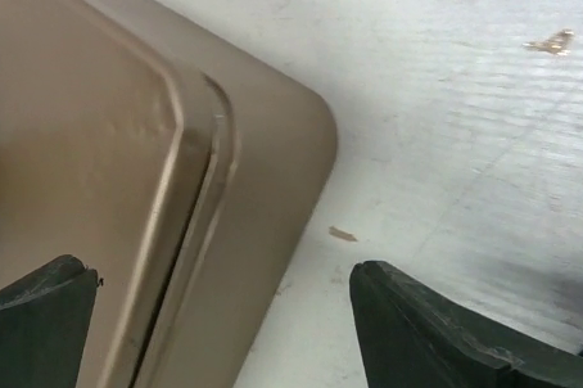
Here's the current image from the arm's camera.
Q1. Robot, is the lid near (93,120) under 6 centimetres from your finger tips?
A. Yes
B. No
A1. B.

